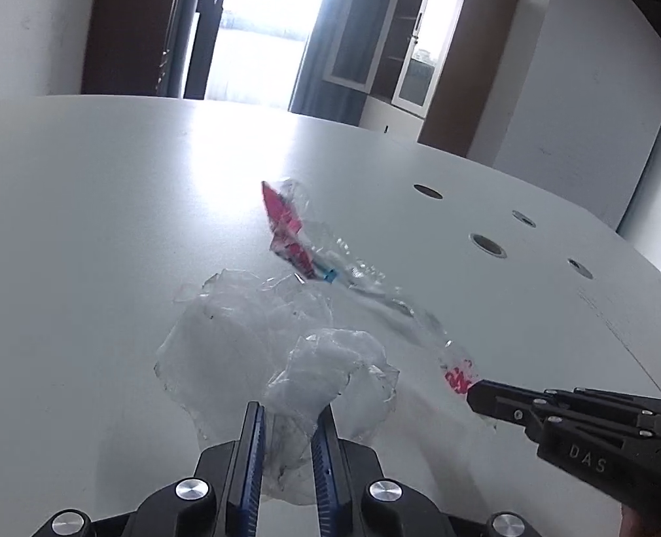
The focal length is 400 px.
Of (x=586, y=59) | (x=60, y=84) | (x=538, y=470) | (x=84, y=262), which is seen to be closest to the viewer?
(x=538, y=470)

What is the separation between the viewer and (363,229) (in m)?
0.49

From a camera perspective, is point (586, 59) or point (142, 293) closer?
point (142, 293)

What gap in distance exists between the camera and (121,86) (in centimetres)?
186.6

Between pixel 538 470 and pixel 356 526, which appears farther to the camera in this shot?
pixel 538 470

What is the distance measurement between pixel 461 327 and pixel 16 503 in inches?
14.60

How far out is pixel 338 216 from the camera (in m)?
0.50

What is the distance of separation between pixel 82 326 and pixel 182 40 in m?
3.04

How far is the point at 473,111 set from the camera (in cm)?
231.7

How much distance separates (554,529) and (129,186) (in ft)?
1.72

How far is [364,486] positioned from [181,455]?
139 mm

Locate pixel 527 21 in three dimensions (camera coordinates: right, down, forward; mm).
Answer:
(1235, -1535, 1912)

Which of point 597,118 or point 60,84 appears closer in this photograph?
point 60,84

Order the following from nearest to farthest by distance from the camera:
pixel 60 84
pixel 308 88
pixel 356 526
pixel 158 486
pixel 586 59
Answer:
pixel 356 526
pixel 158 486
pixel 60 84
pixel 586 59
pixel 308 88

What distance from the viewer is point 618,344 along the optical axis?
1.549ft

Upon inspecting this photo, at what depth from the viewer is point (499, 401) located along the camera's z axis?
198 millimetres

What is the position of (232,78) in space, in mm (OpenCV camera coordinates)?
(-780, -1628, 3063)

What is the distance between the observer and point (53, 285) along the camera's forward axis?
253 millimetres

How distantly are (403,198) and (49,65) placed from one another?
5.241ft

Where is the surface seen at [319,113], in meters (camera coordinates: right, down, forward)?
(-0.065, -1.279, 3.151)

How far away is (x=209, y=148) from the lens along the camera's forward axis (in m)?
0.61

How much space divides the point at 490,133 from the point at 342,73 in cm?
130.7

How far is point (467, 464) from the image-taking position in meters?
0.23
